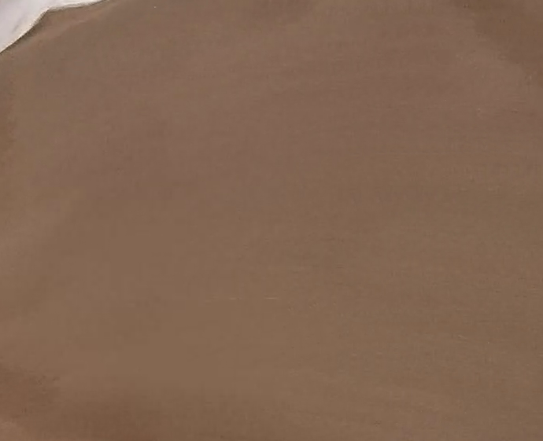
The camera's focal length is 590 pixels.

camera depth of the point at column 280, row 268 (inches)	8.8
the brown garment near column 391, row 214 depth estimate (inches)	8.5
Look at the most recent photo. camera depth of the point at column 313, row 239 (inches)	8.9
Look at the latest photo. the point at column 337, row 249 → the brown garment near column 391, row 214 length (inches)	0.9
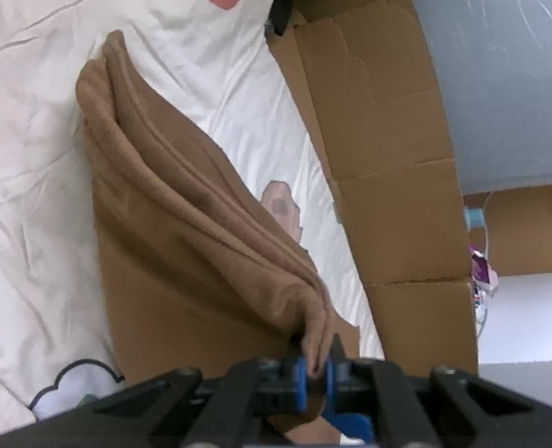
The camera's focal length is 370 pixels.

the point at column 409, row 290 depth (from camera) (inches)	24.5
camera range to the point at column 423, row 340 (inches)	25.0
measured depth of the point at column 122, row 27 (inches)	10.8
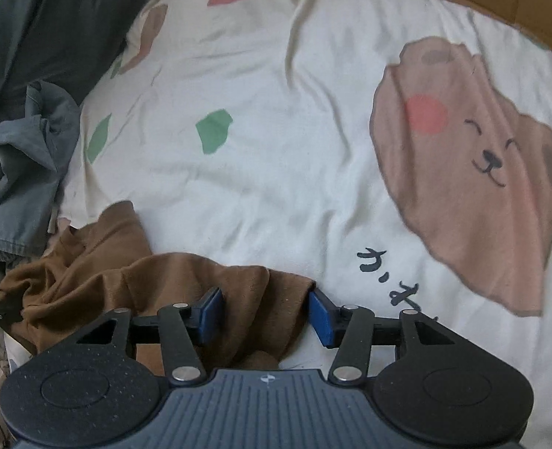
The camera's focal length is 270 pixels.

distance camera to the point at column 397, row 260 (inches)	5.8
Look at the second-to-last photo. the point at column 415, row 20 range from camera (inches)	19.4
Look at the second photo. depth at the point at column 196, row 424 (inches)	2.6
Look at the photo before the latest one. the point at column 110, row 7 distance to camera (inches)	10.3
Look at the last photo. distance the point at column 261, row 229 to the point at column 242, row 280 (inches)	2.3
